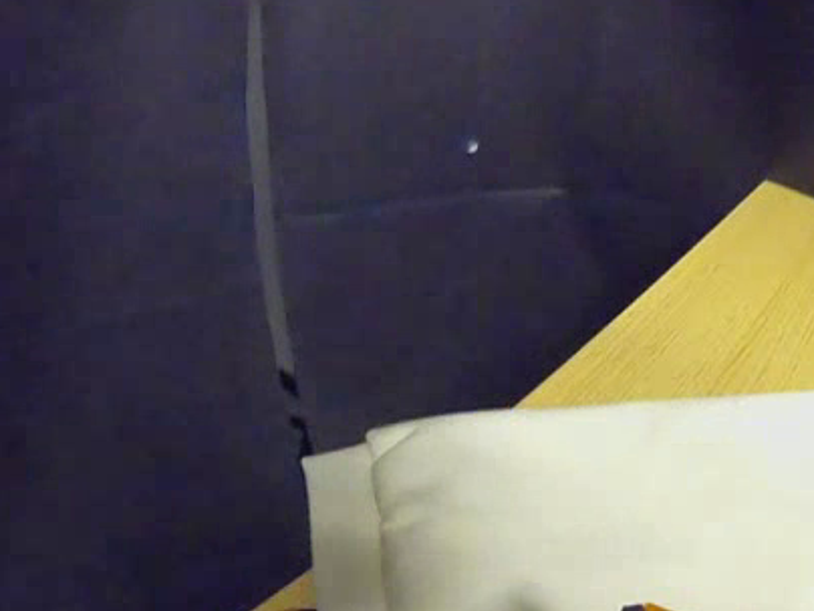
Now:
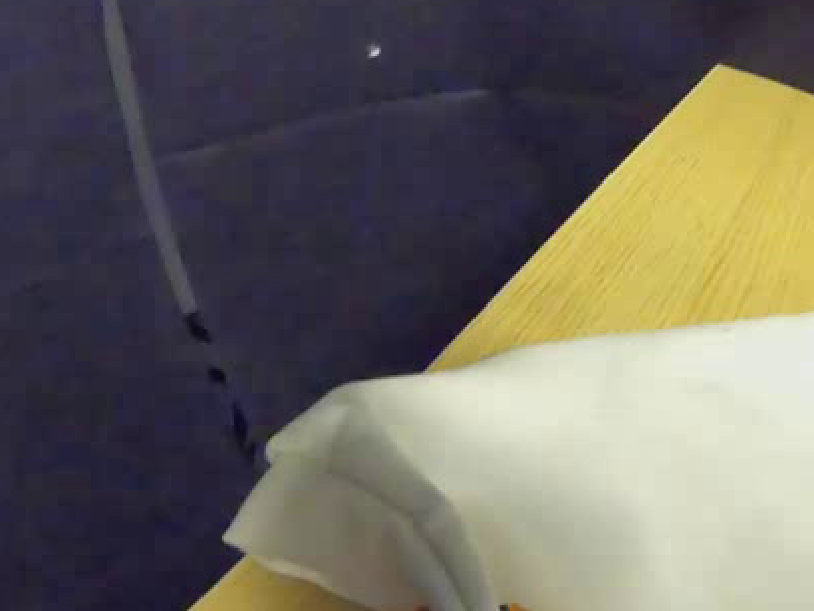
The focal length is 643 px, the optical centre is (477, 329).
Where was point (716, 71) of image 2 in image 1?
[762, 187]
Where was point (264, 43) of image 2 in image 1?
[381, 128]
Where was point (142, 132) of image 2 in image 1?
[265, 192]
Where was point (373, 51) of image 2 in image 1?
[472, 146]
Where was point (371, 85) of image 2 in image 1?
[467, 175]
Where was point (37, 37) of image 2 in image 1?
[185, 94]
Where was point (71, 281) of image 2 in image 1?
[180, 315]
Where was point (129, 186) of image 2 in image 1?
[247, 239]
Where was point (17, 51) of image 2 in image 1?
[166, 104]
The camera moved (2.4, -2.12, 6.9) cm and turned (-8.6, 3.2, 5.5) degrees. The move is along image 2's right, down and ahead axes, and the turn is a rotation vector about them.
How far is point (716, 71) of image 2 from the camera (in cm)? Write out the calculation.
In image 1: (762, 187)
Lens distortion: too large to triangulate
Depth by eye ≈ 43.5 cm
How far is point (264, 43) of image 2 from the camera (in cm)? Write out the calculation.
In image 1: (381, 128)
Lens distortion: too large to triangulate
Depth by eye ≈ 41.0 cm
